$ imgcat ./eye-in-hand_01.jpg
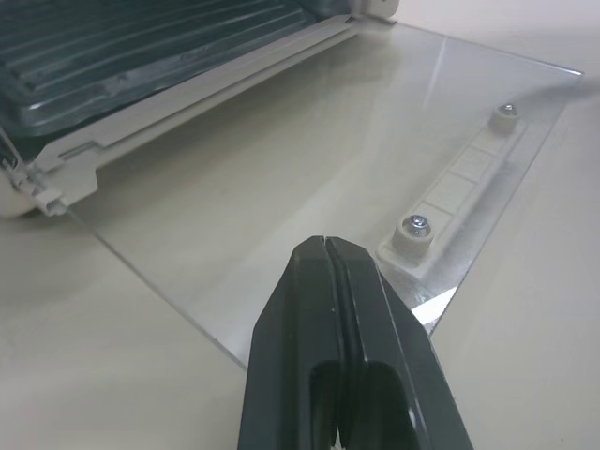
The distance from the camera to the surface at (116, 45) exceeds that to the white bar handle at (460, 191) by 2.6 cm.
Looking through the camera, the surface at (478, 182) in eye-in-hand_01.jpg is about 16.6 cm away.
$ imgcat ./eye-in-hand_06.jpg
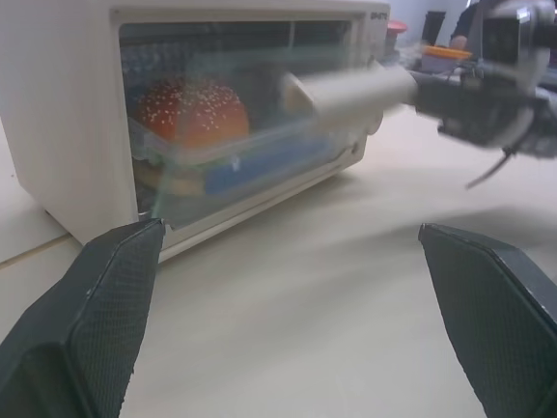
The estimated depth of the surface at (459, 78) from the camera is 29.9 cm.
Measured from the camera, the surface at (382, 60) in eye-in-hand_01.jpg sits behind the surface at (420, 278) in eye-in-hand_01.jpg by 14.2 cm.
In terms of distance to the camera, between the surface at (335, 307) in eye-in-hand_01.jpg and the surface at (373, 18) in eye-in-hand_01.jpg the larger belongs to the surface at (373, 18) in eye-in-hand_01.jpg.
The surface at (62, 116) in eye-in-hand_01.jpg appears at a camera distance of 14.4 cm.
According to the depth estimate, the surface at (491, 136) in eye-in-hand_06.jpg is 29.7 cm from the camera.
